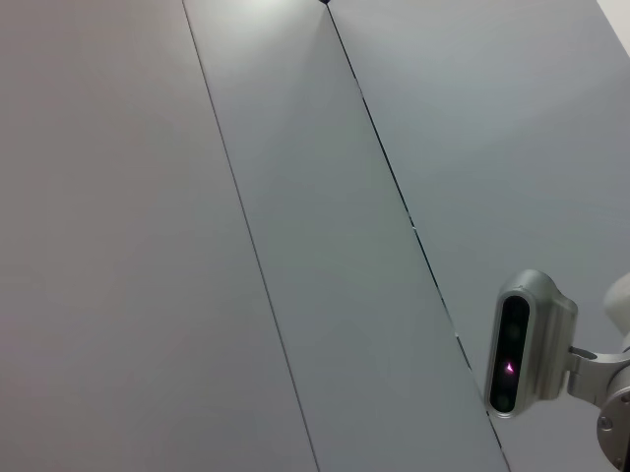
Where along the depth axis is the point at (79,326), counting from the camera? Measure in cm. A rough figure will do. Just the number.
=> 51
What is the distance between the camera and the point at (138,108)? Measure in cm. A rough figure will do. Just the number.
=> 68
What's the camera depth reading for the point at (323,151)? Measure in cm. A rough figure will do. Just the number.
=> 93
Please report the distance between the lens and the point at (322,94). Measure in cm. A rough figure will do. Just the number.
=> 102
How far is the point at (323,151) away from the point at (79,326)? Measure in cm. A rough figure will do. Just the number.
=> 52
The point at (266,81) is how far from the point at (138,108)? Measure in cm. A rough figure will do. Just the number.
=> 28
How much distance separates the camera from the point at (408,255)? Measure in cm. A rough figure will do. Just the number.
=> 98
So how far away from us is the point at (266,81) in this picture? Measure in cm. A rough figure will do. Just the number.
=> 90
